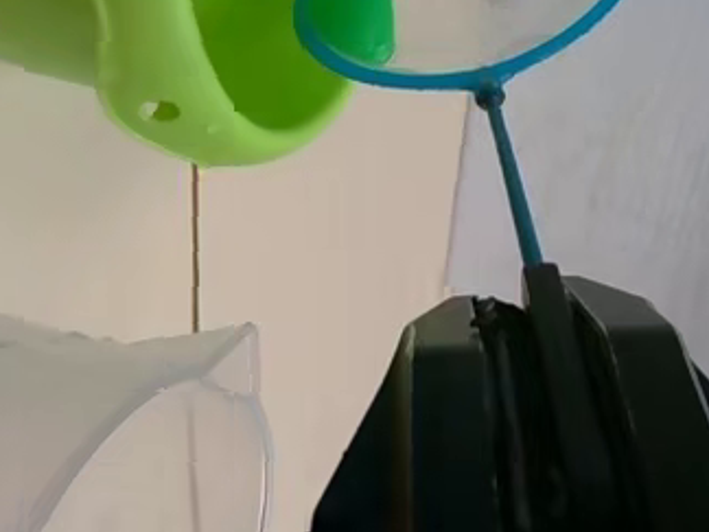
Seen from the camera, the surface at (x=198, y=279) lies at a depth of 31 cm.
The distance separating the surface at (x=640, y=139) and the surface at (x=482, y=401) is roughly 60 cm.
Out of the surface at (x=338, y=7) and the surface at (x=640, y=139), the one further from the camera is the surface at (x=640, y=139).
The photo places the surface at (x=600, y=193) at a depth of 65 cm.
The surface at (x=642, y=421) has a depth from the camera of 6 cm.
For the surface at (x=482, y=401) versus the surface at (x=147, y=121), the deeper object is the surface at (x=147, y=121).
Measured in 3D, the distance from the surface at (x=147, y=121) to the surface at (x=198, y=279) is 14 cm.
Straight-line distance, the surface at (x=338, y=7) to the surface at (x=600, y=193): 50 cm.
